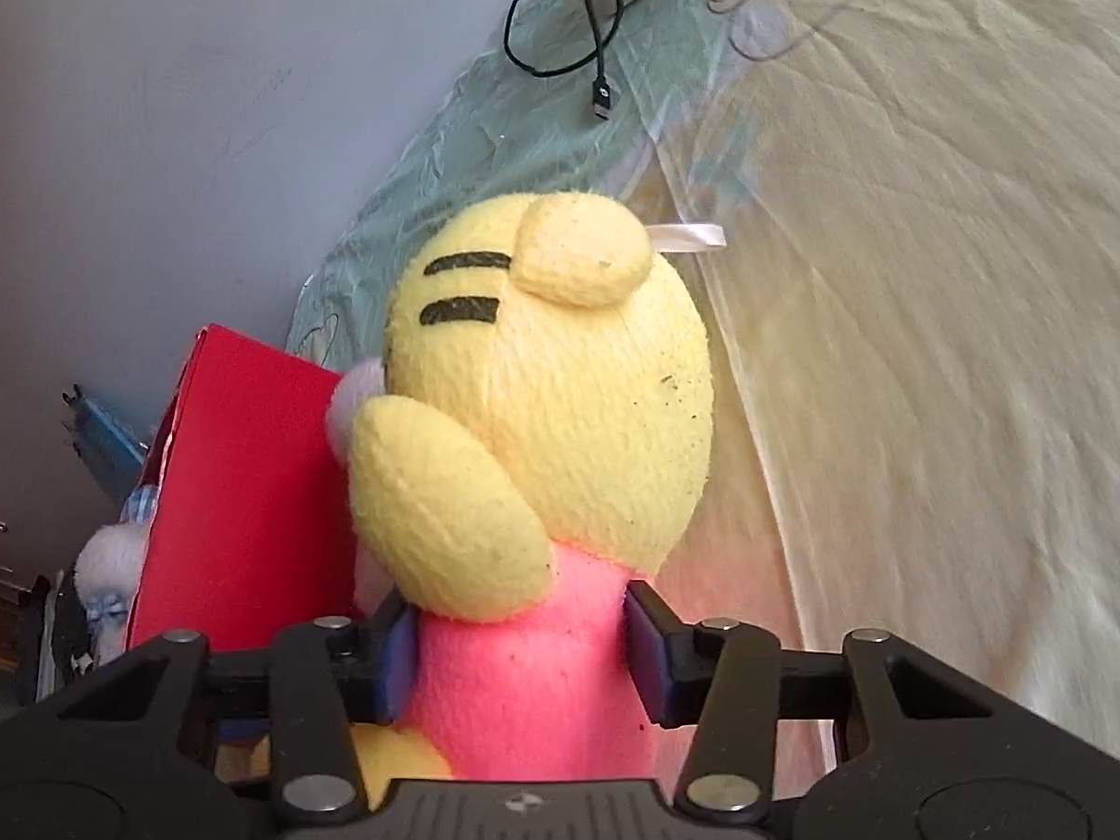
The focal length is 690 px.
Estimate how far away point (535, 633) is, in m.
0.109
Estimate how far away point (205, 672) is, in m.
0.080
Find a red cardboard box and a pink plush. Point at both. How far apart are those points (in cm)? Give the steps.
Red cardboard box: at (252, 532), depth ≈ 29.8 cm
Pink plush: at (529, 695), depth ≈ 10.6 cm
Gap across the image ≈ 12.8 cm
Depth gap = 29.8 - 10.6 = 19.2 cm
Straight-line distance = sqrt(gap across the image^2 + depth gap^2) = sqrt(12.8^2 + 19.2^2) = 23.1 cm
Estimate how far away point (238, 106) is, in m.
0.600
